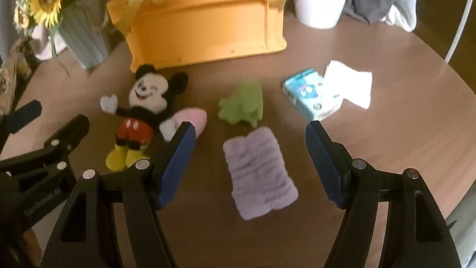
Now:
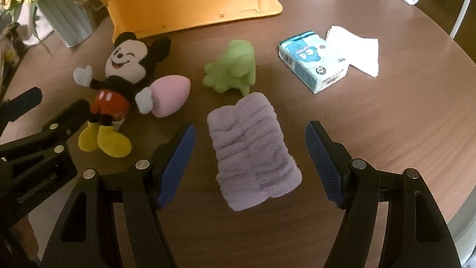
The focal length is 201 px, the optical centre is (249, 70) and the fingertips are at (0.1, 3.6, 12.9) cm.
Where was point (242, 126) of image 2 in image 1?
[252, 153]
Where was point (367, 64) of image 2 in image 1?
[360, 97]
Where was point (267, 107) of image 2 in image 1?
[272, 140]
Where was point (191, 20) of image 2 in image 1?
[205, 55]
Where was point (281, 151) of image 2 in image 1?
[282, 174]
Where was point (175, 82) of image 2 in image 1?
[194, 114]
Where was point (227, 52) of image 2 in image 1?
[239, 91]
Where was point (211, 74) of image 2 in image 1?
[224, 108]
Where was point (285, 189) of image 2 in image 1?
[285, 203]
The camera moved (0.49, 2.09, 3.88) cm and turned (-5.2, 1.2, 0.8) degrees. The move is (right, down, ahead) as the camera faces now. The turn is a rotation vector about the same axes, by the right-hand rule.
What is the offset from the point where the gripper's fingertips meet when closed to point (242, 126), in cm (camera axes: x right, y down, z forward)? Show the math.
Match in image 1: (252, 153)
Lens distortion: small
Corrected for the turn = (252, 153) rotated by (5.2, -1.2, -0.8) degrees = (249, 132)
Parallax in x = 249 - 242 = 7 px, too small to triangulate
Depth ≈ 14.0 cm
Right of the camera ≈ -0.6 cm
Down from the camera ≈ 4.0 cm
From the fingertips = (right, down, depth) - fingertips = (-0.6, 4.0, 14.0) - (0.1, 3.6, 12.9) = (-0.7, 0.4, 1.1) cm
Between the fingers? maybe
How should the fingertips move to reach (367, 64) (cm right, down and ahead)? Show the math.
Match in image 1: (360, 97)
Lens distortion: too large to triangulate
Depth ≈ 23.2 cm
Right of the camera ≈ 15.6 cm
Down from the camera ≈ -0.8 cm
From the fingertips = (right, down, depth) - fingertips = (15.6, -0.8, 23.2) - (0.1, 3.6, 12.9) = (15.5, -4.4, 10.3) cm
Between the fingers? no
